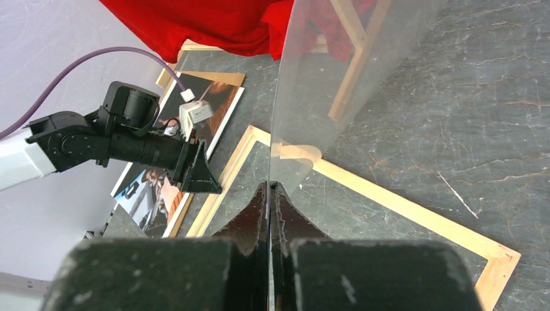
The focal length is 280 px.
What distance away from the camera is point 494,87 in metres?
0.362

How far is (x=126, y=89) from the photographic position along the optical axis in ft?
1.318

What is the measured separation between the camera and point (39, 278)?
742mm

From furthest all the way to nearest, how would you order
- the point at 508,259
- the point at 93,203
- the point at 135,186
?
1. the point at 93,203
2. the point at 135,186
3. the point at 508,259

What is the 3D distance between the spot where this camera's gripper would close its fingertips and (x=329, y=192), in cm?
30.5

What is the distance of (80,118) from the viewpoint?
392mm

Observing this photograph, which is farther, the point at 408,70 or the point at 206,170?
the point at 206,170

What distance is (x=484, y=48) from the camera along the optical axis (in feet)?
1.259

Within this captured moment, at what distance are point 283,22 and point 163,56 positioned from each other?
218mm

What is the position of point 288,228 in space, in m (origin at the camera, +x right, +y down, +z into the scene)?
(0.004, 0.022, 0.084)

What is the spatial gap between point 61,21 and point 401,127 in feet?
2.505

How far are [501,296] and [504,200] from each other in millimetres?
103

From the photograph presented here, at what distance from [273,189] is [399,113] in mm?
355

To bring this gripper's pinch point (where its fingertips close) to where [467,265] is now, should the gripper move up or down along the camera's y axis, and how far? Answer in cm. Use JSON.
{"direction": "down", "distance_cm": 10.8}

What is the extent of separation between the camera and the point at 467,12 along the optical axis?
1.355 ft

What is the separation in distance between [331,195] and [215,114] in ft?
1.146

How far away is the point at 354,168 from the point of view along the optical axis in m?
0.429

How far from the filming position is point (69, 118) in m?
0.386

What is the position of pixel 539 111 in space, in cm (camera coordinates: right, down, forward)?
(31.4, -5.4, 32.8)

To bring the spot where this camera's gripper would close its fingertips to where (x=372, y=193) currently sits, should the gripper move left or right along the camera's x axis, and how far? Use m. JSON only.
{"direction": "right", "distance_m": 0.143}

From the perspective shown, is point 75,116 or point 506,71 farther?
point 75,116

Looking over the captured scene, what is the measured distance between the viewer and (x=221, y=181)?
57.3 cm

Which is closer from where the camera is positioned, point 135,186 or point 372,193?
point 372,193

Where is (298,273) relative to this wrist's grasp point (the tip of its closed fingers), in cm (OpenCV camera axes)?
(0.4, -0.3, -11.8)

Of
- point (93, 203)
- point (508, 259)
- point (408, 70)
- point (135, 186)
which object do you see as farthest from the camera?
point (93, 203)

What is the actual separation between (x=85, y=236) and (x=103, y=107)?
0.568 m

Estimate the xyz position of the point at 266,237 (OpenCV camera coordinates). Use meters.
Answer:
(-0.002, 0.023, 0.080)
